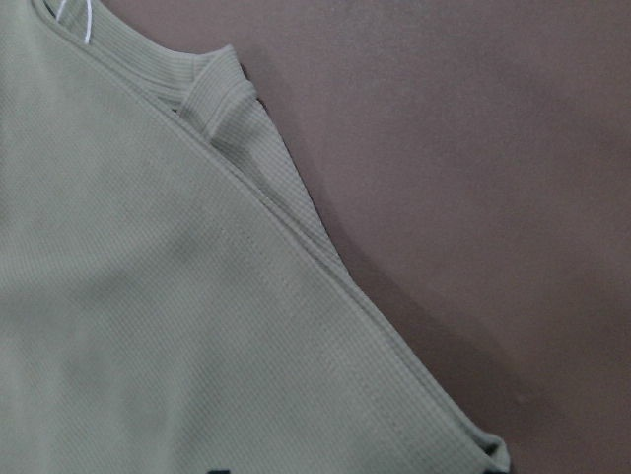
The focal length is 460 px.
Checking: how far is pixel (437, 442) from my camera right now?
0.155 m
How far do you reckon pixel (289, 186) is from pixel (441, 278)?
0.068 m
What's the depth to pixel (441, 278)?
0.163 m
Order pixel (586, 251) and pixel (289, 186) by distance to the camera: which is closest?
pixel (586, 251)
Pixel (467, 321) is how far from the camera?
0.158 m
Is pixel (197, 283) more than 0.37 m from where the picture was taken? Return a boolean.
false
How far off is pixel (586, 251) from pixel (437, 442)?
0.081 m
